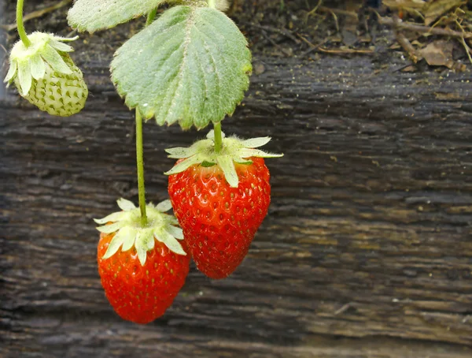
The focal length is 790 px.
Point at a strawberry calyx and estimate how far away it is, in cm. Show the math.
Location: (221, 156)
Opposite edges: (169, 156), (282, 154)
Span in the image = √((282 − 169)² + (156 − 154)²) = 113 px
Physical span ≈ 3.7 cm
Depth = focal length × physical span / span in the image = 790 × 3.7 / 113 = 25.9 cm
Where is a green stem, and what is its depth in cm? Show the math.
Location: (139, 168)
Opposite edges: (136, 108), (142, 226)
Span in the image = √((142 − 136)² + (226 − 108)²) = 118 px
Physical span ≈ 4.1 cm
Depth = focal length × physical span / span in the image = 790 × 4.1 / 118 = 27.4 cm
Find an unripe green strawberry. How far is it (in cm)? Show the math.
Location: (48, 75)
Opposite edges: (21, 41), (77, 112)
Span in the image = √((77 − 21)² + (112 − 41)²) = 90 px
Physical span ≈ 2.9 cm
Depth = focal length × physical span / span in the image = 790 × 2.9 / 90 = 25.5 cm
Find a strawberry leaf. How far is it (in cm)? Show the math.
Location: (185, 67)
Opposite edges: (114, 83), (249, 53)
Span in the image = √((249 − 114)² + (83 − 53)²) = 138 px
Physical span ≈ 4.1 cm
Depth = focal length × physical span / span in the image = 790 × 4.1 / 138 = 23.5 cm
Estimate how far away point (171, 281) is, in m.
0.294
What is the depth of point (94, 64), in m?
0.316
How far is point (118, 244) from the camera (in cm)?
28.4
